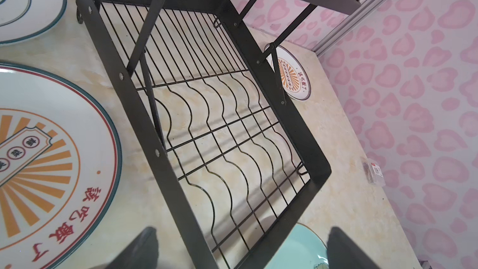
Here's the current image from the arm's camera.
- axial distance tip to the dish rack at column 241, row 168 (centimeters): 21.3
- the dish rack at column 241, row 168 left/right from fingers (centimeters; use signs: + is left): -0.4
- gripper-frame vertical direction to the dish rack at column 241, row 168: down
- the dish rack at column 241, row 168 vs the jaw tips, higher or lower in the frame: higher
